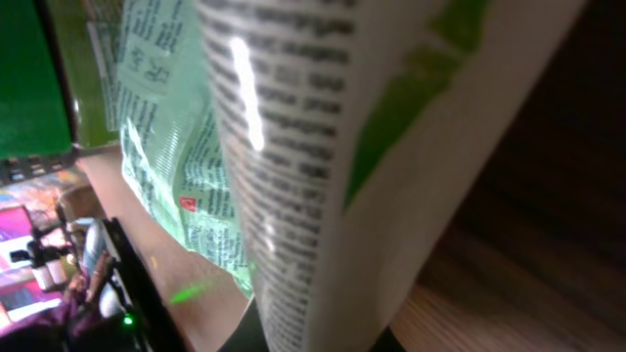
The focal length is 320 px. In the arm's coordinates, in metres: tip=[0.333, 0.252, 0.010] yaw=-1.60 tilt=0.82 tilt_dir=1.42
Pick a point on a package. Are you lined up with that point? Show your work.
Package: pixel (370, 89)
Spot straight below the gripper: (354, 263)
Error right in the image ≈ 0.030 m
Error up in the image ≈ 0.062 m
Image right, in the arm's axes = (cos(yaw), sin(yaw)) = (cos(-1.60), sin(-1.60)) = (-0.029, -1.000)
Image up, in the arm's axes = (-sin(yaw), cos(yaw)) = (1.000, -0.029)
Move = error right · image right + error up · image up = 0.030 · (-0.029, -1.000) + 0.062 · (1.000, -0.029) = (0.061, -0.032) m
Goal = tip + move = (0.333, 0.252) + (0.061, -0.032) = (0.394, 0.220) m
Length of the move = √(0.061² + (-0.032)²) = 0.069 m
Lined up (within 0.02 m)? 0.069 ≥ 0.02, so no
